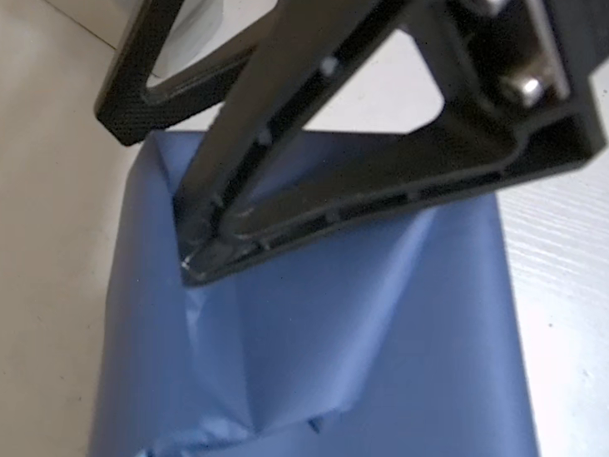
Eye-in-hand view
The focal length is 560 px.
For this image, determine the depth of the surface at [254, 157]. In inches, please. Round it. I'd say 4 in.
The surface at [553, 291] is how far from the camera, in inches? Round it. Its depth is about 11 in.
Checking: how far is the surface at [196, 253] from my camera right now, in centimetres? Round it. About 11 cm from the camera.
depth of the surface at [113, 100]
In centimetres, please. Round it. I'd estimate 13 cm.
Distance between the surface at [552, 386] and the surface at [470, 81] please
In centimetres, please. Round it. Just about 20 cm.
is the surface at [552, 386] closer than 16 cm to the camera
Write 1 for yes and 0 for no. 0
